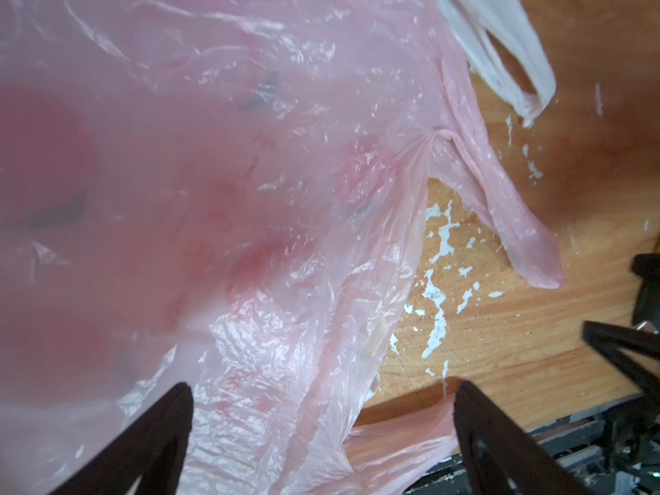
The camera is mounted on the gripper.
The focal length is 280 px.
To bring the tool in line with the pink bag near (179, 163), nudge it left.
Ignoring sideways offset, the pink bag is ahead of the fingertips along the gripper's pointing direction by ten centimetres.
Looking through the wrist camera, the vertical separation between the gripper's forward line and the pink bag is five centimetres up.
